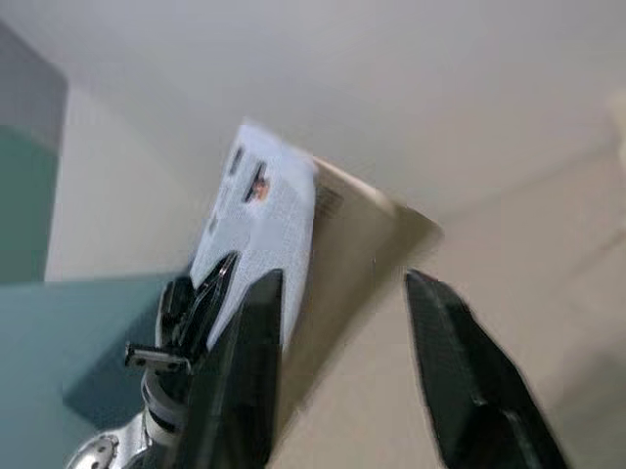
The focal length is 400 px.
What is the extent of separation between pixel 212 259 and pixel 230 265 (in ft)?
0.11

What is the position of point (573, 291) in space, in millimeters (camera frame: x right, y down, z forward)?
(398, 94, 596)

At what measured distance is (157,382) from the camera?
0.894 feet

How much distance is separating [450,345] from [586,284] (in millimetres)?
640

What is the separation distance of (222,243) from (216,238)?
16mm

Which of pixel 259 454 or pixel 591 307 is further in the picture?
pixel 591 307

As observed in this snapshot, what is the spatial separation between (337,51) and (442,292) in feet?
2.88

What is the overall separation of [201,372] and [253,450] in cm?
1.7

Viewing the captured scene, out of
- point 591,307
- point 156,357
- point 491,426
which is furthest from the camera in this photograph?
point 591,307

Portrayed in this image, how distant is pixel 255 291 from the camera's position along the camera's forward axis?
0.308ft

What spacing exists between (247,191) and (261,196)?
2.8cm

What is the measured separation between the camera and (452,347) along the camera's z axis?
0.08m

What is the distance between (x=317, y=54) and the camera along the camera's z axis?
895 millimetres

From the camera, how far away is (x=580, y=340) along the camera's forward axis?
1.727 feet

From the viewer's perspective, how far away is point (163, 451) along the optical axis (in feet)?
0.90

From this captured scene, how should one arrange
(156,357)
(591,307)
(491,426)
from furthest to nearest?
(591,307), (156,357), (491,426)

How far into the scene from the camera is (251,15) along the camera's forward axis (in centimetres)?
90.4

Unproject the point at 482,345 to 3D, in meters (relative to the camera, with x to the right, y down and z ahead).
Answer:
(0.034, 0.023, 0.078)

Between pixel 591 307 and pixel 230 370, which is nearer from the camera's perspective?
pixel 230 370

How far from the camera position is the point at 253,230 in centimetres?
25.8

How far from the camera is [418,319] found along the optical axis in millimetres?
97

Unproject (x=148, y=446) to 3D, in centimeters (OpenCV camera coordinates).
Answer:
(-11.2, 15.1, 27.8)
